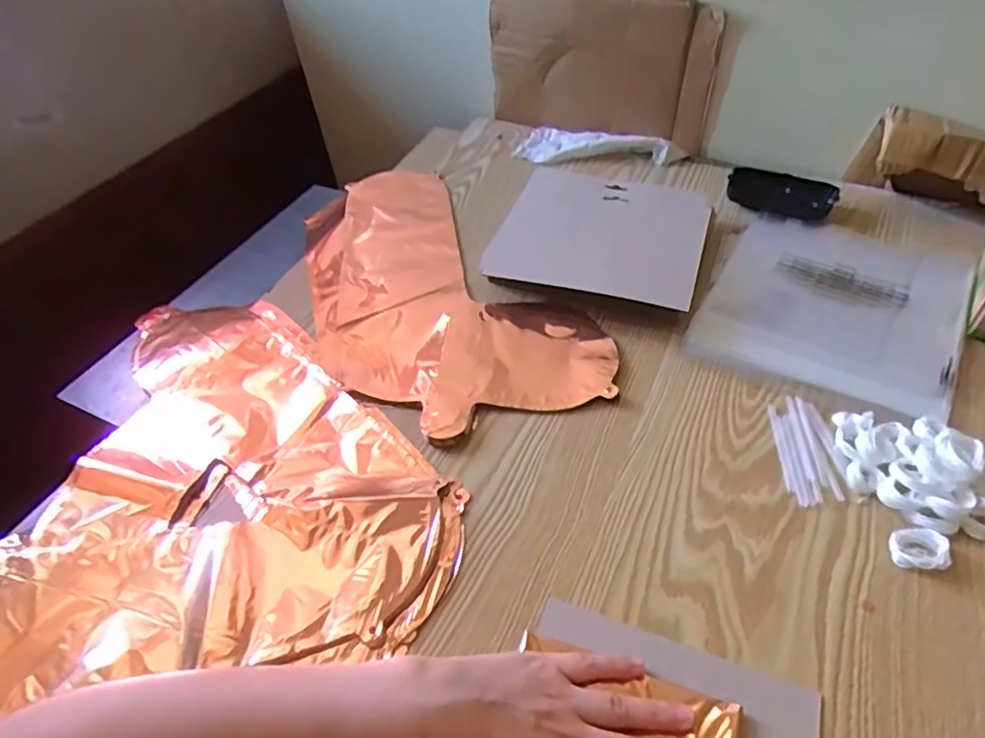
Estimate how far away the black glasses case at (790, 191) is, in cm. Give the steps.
Endpoints: (727, 183), (833, 206)
Physical size ≈ 12.1 cm
Apparent size = √((833 − 727)² + (206 − 183)²) = 108 px
Focal length ≈ 610 px
Depth = focal length × physical size / apparent size = 610 × 12.1 / 108 = 68.3 cm
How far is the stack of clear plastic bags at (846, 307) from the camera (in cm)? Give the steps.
Endpoints: (707, 292), (961, 354)
Physical size ≈ 24.2 cm
Apparent size = √((961 − 707)² + (354 − 292)²) = 261 px
Depth = focal length × physical size / apparent size = 610 × 24.2 / 261 = 56.6 cm
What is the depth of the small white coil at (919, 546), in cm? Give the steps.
Endpoints: (888, 549), (950, 549)
Physical size ≈ 4.0 cm
Apparent size = 950 − 888 = 62 px
Depth = focal length × physical size / apparent size = 610 × 4.0 / 62 = 39.4 cm
